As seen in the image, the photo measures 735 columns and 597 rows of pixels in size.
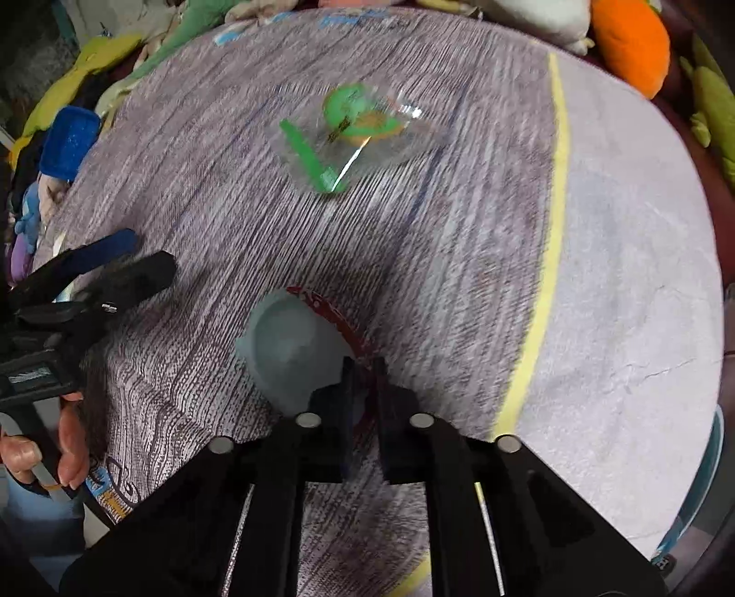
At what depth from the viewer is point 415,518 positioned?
0.345 ft

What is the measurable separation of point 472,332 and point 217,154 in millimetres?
224

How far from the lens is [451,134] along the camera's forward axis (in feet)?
0.532

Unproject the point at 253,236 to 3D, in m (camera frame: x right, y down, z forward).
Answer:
(-0.066, -0.036, 0.159)

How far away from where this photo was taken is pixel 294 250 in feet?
0.498

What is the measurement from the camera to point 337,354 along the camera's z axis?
0.119 m

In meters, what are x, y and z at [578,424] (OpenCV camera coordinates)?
(0.115, 0.069, 0.106)

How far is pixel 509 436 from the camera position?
66 millimetres

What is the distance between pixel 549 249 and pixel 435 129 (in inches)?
4.25

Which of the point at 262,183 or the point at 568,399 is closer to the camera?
the point at 568,399

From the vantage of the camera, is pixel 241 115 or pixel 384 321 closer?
pixel 384 321

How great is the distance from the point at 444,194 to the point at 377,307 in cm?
7.7

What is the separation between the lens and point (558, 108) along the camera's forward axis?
0.161m

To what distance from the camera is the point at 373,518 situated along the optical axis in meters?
0.107

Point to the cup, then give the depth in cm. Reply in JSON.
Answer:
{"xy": [294, 349], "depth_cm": 12.3}

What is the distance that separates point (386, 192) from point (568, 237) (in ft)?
0.376

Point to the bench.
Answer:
(620, 230)

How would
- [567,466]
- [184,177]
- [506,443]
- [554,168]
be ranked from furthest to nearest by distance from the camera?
[184,177], [554,168], [567,466], [506,443]

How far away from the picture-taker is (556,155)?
150 mm

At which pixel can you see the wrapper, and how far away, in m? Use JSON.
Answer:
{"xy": [349, 138], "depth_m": 0.133}
